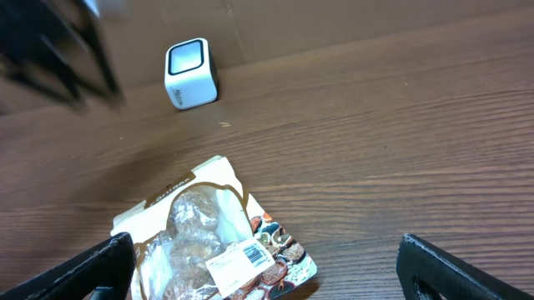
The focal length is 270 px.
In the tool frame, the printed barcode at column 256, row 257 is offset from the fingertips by 0.7 cm to the left, 10.1 cm down and 9.3 cm forward.
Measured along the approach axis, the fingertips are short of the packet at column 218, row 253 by 10.6 cm.
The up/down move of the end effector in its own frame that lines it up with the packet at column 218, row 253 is 11.1 cm down.
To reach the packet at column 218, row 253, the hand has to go left.
